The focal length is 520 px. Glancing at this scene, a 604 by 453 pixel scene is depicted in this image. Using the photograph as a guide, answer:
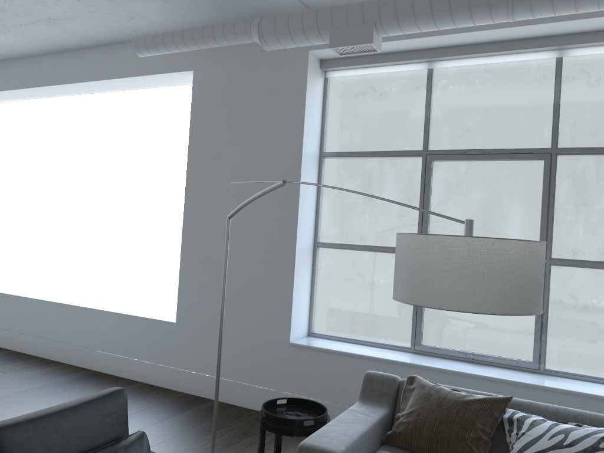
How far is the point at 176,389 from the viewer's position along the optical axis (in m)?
4.63

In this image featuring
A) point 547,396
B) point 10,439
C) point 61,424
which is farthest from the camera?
point 547,396

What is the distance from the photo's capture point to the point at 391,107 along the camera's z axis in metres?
18.0

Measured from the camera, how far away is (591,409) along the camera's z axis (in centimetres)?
320

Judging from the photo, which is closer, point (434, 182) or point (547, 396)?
point (547, 396)

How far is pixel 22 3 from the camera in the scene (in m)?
4.37

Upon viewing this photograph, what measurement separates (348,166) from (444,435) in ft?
48.1

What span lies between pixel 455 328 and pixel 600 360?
17.4 ft

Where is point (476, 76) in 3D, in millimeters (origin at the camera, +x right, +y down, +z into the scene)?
(6034, -5197, 18107)

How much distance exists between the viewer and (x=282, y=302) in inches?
166

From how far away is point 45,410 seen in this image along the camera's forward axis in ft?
6.78

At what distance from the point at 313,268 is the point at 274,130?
3.95ft

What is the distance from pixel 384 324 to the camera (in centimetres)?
1665

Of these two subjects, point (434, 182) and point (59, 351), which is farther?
point (434, 182)

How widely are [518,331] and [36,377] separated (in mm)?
16479

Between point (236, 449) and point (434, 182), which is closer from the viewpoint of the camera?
point (236, 449)

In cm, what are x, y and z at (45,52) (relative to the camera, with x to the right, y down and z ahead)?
(-274, -186, 560)

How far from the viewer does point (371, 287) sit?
16.3 metres

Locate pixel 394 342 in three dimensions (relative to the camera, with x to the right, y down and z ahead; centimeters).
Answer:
(289, 365, 1637)

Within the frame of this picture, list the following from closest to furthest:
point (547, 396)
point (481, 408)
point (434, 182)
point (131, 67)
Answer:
point (481, 408) < point (547, 396) < point (131, 67) < point (434, 182)

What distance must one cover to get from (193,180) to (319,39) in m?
1.83

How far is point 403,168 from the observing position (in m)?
17.4

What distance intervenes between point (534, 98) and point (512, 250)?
1980 centimetres
